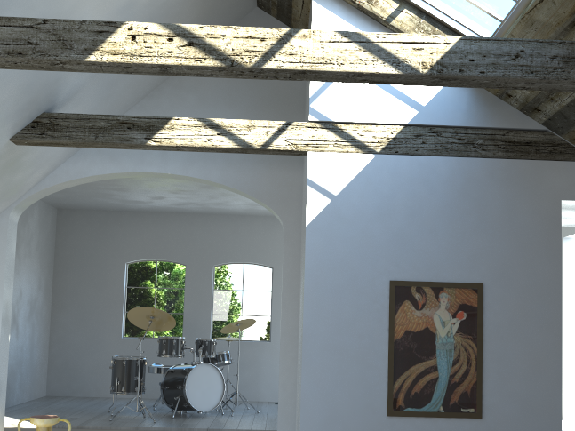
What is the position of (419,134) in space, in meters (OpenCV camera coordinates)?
(1.06, -0.65, 6.32)

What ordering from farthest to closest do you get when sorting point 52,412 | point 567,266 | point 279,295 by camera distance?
1. point 279,295
2. point 567,266
3. point 52,412

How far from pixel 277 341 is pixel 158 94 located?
230 inches

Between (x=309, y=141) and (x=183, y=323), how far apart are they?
680cm

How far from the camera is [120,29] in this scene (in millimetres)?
4349

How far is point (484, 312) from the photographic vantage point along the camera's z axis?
20.1 feet

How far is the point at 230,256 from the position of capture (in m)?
12.6

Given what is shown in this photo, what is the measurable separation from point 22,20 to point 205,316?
853cm

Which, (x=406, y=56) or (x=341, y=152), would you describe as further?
(x=341, y=152)

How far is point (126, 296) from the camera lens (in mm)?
12591

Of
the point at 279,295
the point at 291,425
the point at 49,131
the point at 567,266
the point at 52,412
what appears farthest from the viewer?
the point at 279,295

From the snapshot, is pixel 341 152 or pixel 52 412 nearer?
pixel 341 152

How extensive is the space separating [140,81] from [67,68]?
2.80m

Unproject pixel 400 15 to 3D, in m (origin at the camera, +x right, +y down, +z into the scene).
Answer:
(0.90, -1.59, 6.33)

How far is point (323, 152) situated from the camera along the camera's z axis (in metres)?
6.27

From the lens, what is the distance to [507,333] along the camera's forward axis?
240 inches

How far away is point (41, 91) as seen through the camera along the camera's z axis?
236 inches

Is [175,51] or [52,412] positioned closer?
[175,51]

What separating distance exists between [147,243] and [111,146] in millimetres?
6370

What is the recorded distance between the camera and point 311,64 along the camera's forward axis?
4335 mm

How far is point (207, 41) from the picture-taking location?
435 cm

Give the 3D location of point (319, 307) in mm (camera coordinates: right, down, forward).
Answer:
(249, 713, 6105)

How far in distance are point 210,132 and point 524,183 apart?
2.54 m
